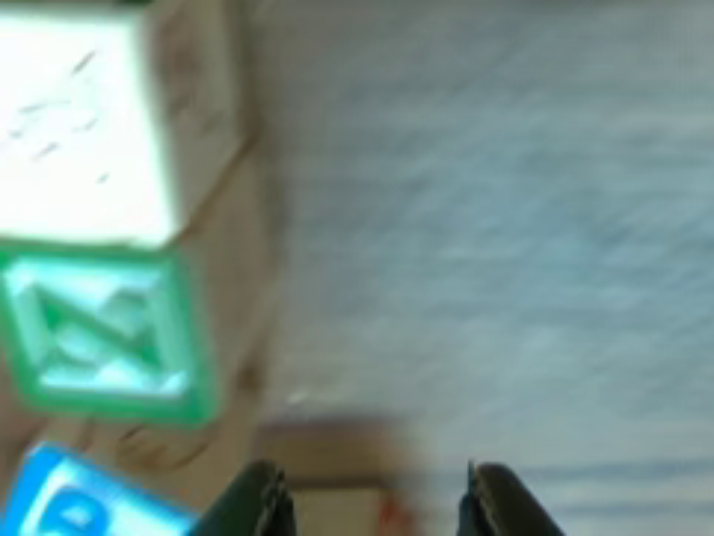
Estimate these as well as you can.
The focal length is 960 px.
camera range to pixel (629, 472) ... 6.6 in
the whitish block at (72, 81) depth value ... 4.2 in
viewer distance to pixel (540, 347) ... 6.1 in
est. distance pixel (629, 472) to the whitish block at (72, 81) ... 4.5 in
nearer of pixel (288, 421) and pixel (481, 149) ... pixel (481, 149)
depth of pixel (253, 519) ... 3.2 in
